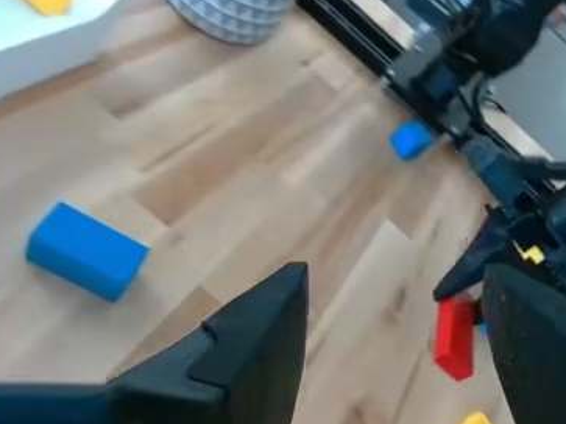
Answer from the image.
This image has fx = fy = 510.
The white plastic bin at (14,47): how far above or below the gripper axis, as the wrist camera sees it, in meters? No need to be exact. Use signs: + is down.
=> -0.04
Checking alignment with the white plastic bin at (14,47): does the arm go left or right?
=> left
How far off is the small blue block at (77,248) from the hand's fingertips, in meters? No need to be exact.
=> 0.26
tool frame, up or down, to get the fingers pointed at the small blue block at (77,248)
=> down
